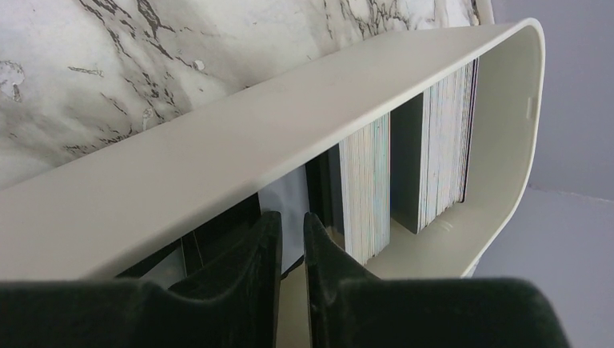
**Question:** Is pixel (254, 155) nearer than 7 centimetres to the camera or not? Yes or no?
**Answer:** No.

**Question:** How far back from the lens is pixel (116, 18)?
**Answer:** It's 11.3 centimetres away.

**Question:** which is deeper pixel (210, 131) or pixel (390, 154)
**Answer:** Pixel (390, 154) is the farther one.

**Question:** How far apart are pixel (210, 131) and pixel (254, 155) in real space, point to point?
**Answer:** About 3.0 centimetres, straight-line.

**Question:** Range to pixel (494, 257)?
**Answer:** That's 44.9 centimetres.

